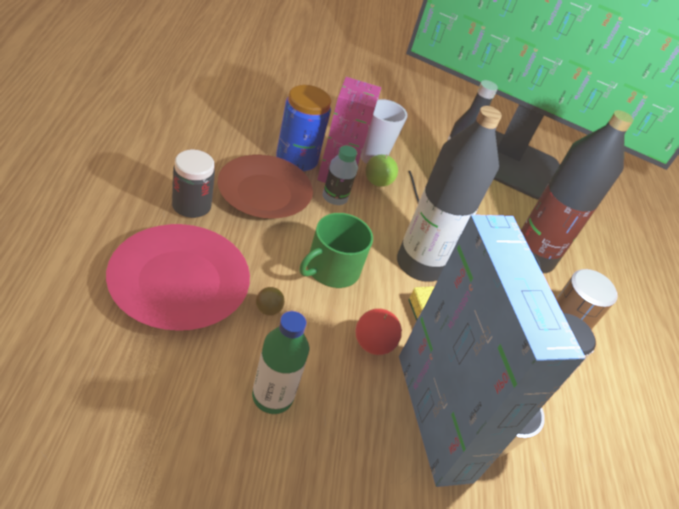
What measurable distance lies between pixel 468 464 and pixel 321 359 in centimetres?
25.1

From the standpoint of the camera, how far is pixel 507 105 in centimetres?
152.2

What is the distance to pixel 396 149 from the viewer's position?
129.6cm

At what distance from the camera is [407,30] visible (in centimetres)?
168.0

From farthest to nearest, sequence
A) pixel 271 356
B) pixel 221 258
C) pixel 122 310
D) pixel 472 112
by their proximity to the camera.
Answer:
pixel 472 112 → pixel 221 258 → pixel 122 310 → pixel 271 356

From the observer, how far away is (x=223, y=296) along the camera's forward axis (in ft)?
3.053

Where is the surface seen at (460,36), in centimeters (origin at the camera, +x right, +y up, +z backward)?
(23.7, 42.6, -123.1)

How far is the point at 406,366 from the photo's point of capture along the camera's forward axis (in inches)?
35.64

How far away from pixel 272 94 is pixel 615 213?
2.503 ft

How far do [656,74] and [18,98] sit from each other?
114.9 cm

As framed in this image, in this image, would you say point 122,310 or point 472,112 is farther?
point 472,112

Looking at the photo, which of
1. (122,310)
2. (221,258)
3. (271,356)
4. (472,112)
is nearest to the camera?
(271,356)

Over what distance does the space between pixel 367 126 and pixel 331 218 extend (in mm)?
184

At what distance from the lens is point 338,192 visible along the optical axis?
3.665 ft

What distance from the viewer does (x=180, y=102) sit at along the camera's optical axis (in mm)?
1245

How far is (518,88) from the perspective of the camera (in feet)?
4.079

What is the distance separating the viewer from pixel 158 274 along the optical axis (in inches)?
36.94

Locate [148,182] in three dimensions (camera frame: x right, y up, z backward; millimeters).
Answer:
(-326, 122, -1071)

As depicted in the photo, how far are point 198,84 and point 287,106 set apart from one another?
29.8 cm

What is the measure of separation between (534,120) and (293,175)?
51.4cm

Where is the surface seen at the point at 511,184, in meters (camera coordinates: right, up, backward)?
(0.351, 0.143, -1.286)

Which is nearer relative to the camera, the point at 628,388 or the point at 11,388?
the point at 11,388

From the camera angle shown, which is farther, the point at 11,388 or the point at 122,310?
the point at 122,310
